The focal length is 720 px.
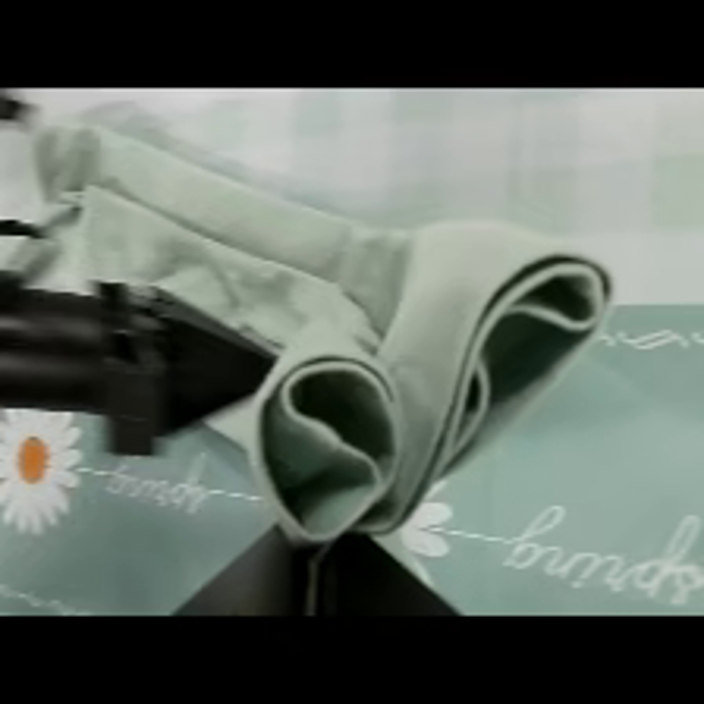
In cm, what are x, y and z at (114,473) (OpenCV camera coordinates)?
(-14.8, 6.4, 56.0)

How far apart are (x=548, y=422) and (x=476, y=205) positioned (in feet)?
0.442

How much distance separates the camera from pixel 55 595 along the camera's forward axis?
579 millimetres

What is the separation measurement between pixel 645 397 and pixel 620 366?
0.020m

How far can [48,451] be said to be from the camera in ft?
1.971

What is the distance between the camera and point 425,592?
5.57 inches

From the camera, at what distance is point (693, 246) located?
36.3cm

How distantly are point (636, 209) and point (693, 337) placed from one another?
74mm

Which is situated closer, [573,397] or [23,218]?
[573,397]

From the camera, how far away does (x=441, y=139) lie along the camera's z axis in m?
0.441

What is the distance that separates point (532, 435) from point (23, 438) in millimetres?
429

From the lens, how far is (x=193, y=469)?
1.700 feet

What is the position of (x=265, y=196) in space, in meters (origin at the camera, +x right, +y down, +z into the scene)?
(-0.028, -0.136, 0.502)

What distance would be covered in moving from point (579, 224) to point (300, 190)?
0.618 ft

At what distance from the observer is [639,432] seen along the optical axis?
0.368 meters

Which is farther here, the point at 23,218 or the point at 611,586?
the point at 23,218

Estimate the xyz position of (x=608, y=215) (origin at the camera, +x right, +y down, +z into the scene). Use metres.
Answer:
(0.161, -0.094, 0.385)

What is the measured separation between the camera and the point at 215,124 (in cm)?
53.7

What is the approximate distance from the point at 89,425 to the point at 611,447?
39.1 cm

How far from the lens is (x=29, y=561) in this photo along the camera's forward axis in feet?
1.963

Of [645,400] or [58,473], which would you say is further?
[58,473]
